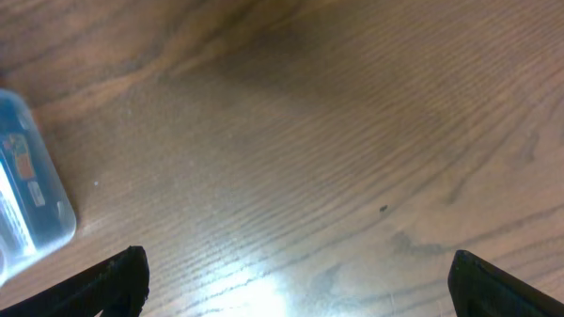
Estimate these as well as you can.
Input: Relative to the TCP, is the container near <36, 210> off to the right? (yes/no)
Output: No
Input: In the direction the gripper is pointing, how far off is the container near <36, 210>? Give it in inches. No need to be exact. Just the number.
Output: 3
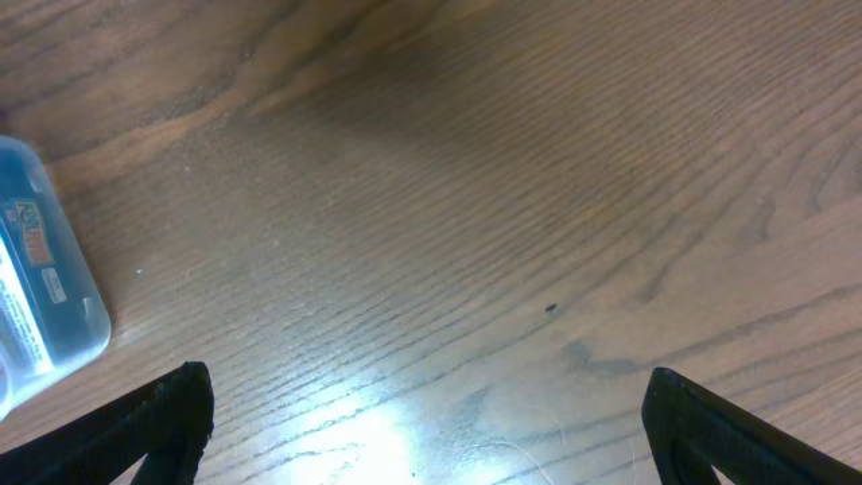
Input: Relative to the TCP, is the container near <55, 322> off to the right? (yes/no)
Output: No
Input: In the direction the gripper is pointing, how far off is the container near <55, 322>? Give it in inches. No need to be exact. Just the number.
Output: 3
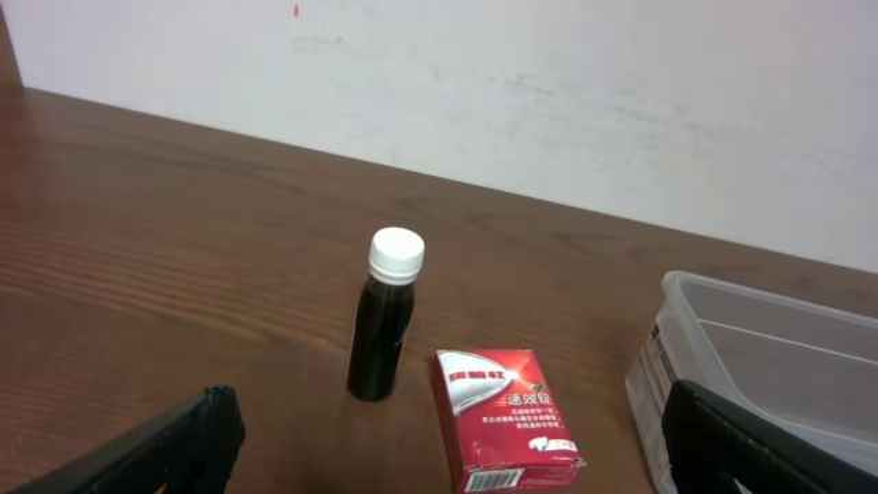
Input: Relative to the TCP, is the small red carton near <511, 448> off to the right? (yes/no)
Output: Yes
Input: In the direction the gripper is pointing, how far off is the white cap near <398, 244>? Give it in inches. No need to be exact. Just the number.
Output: 6
